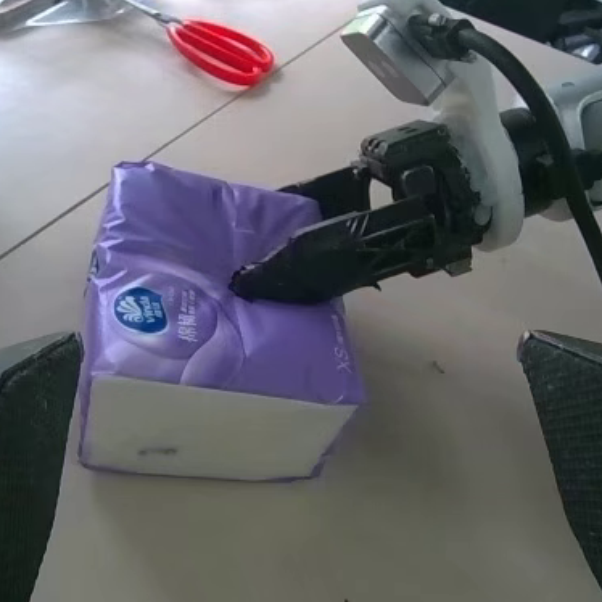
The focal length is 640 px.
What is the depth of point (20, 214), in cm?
34.3
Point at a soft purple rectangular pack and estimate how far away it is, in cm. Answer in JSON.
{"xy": [205, 382], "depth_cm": 20.5}
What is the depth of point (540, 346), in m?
0.10
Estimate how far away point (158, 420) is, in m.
0.21
